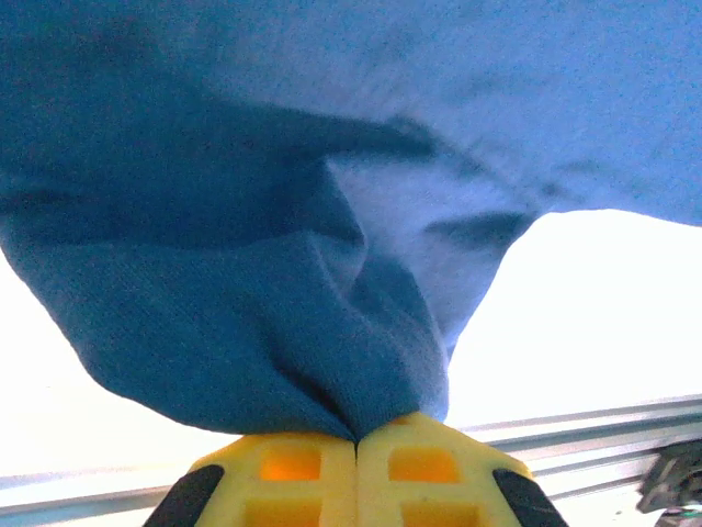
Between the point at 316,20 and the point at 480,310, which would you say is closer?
the point at 316,20

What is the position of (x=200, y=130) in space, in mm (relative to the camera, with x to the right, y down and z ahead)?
(-45, -40, 128)

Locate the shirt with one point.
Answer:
[275,331]

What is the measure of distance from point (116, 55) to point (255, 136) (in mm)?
42

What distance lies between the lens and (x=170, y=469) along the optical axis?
171 millimetres

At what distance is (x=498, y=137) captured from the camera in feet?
0.55

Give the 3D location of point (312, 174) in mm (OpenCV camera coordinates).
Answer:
(-13, -30, 143)

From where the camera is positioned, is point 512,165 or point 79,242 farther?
point 512,165

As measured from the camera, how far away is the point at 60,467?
0.15m

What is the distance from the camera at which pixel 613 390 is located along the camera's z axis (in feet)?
0.93

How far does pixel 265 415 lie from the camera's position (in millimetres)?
81

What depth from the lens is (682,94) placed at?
19.9 centimetres

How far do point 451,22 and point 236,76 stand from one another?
7.5 centimetres

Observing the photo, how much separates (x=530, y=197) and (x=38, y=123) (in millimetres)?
175

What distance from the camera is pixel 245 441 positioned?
7.0 centimetres

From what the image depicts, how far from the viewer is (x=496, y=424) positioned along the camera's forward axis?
244mm

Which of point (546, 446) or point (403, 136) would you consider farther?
point (546, 446)

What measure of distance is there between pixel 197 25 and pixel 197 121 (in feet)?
0.08
